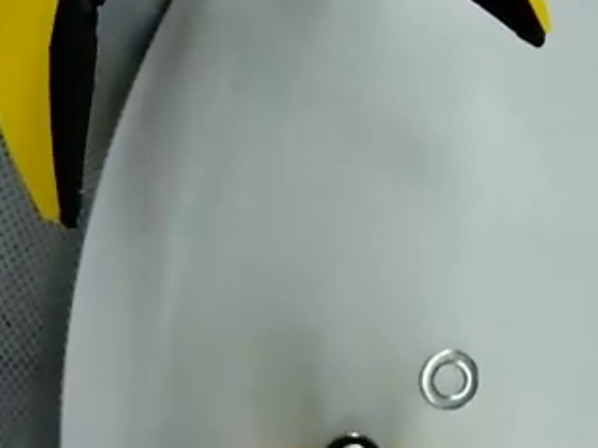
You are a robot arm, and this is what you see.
distance between the bench at (x=285, y=189) and the surface at (x=380, y=112) ... 49 mm.
camera-to-bench at (x=285, y=189) distance ... 148 mm.
the surface at (x=193, y=287) observed depth ... 140 mm.
the surface at (x=156, y=429) range from camera ... 124 mm.
